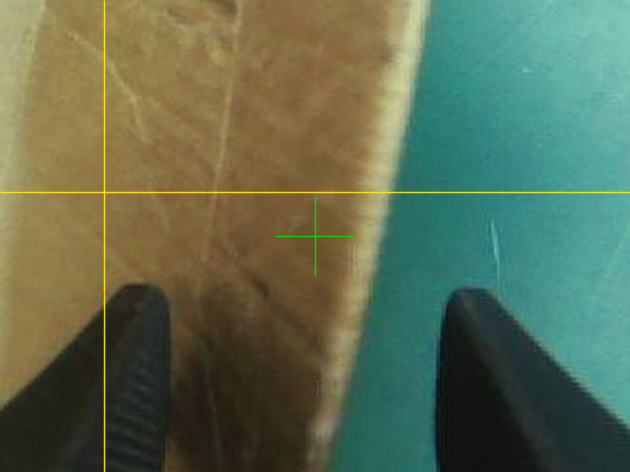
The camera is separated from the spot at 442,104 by 194 mm.
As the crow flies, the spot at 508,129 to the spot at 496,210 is 17 mm.
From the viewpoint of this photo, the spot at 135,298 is 114 mm away.
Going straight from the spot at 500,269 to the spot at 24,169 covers 104 mm.
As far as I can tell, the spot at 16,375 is 212 mm from the camera.
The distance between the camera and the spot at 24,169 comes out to 204 mm.
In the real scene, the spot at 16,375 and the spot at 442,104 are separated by 109 mm, point to point.
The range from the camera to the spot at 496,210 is 198 mm.
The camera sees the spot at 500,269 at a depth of 201 mm.
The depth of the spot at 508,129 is 194 mm.
